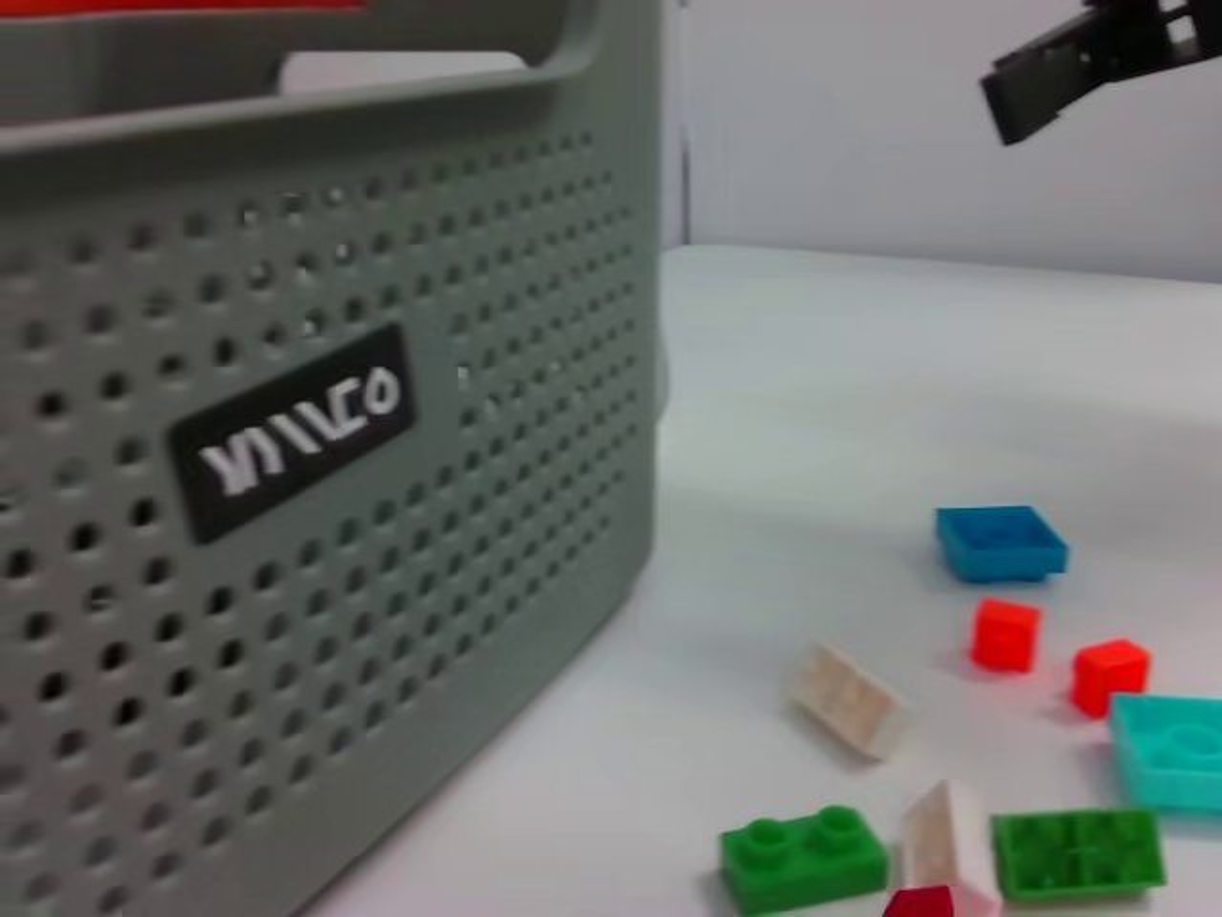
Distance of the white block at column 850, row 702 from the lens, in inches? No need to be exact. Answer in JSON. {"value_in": 11}
